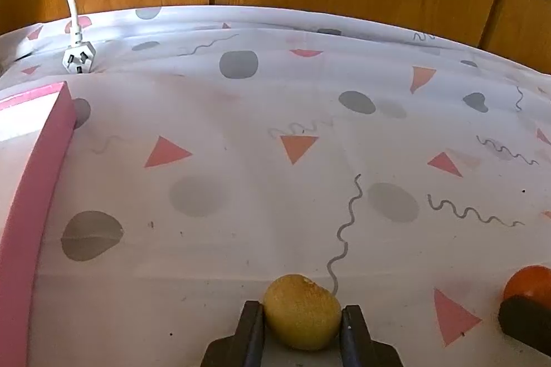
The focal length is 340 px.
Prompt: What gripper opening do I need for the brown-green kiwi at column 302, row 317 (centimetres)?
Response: 3 centimetres

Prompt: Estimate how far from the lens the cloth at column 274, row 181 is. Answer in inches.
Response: 7 inches

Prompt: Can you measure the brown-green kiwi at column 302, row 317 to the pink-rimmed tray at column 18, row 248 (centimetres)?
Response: 11 centimetres

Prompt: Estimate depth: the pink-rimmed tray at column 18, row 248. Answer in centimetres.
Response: 10 centimetres

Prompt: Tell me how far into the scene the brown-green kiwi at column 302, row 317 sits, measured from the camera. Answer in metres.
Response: 0.11 metres

